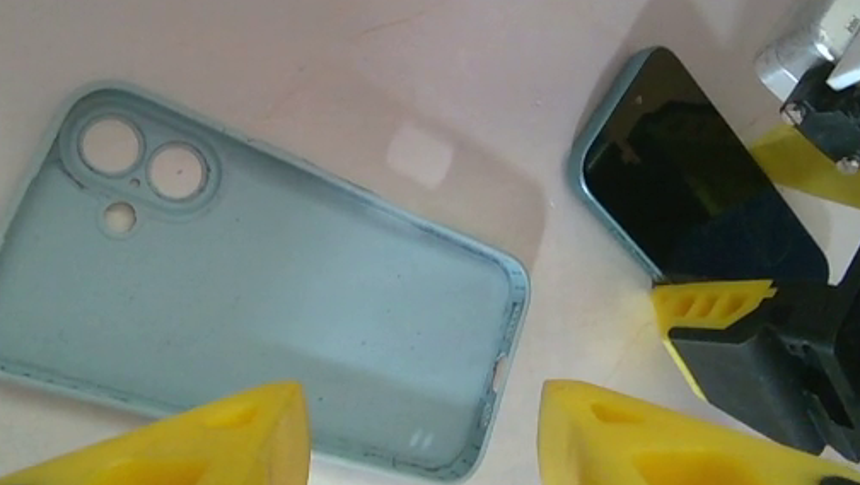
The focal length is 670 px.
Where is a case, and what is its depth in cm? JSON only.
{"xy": [249, 286], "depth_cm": 18.7}
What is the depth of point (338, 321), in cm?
19.8
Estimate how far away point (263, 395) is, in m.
0.085
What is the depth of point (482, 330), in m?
0.220
